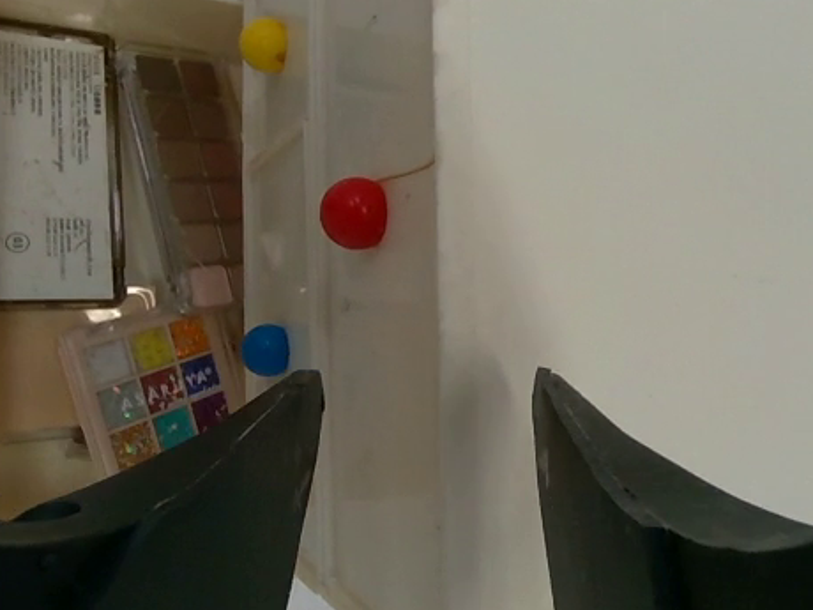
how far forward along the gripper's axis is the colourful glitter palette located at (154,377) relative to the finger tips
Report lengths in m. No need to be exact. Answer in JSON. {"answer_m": 0.09}
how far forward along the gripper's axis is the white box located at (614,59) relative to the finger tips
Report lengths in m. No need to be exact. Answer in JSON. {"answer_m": 0.08}
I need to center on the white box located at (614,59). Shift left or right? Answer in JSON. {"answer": "right"}
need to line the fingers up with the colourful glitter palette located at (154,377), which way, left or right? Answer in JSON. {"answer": "left"}
